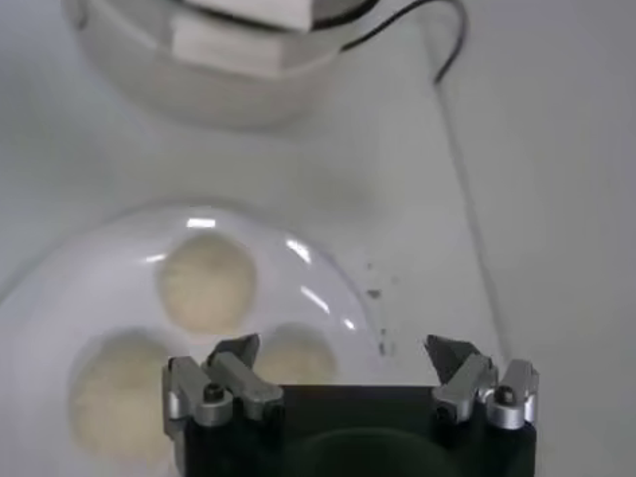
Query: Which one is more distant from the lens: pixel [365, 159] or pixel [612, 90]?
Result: pixel [365, 159]
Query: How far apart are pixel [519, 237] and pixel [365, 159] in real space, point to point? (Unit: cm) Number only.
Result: 19.0
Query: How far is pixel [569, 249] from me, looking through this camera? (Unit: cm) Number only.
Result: 41.4
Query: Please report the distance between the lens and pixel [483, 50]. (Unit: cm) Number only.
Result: 53.4
